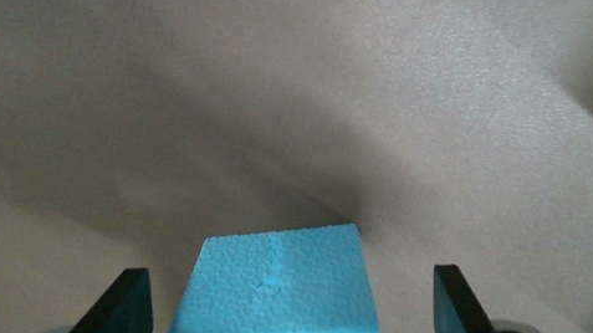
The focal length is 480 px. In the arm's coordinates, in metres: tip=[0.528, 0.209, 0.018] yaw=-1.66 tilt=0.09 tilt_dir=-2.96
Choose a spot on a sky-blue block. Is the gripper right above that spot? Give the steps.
Sky-blue block: pixel (272, 311)
Going straight down, the gripper lands at: (293, 272)
Error right in the image ≈ -0.004 m
Error up in the image ≈ 0.005 m (as if seen from straight overhead; perspective puts the point's pixel below the landing spot)
Image right, in the arm's axes = (cos(yaw), sin(yaw)) = (cos(-1.66), sin(-1.66)) = (-0.089, -0.996)
Image up, in the arm's axes = (-sin(yaw), cos(yaw)) = (0.996, -0.089)
Move = error right × image right + error up × image up = -0.004 × (-0.089, -0.996) + 0.005 × (0.996, -0.089) = (0.005, 0.004) m
Goal = tip + move = (0.528, 0.209) + (0.005, 0.004) = (0.533, 0.213) m
Distance to move = √(0.005² + 0.004²) = 0.006 m
Lined up (within 0.02 m)? 0.006 < 0.02, so yes
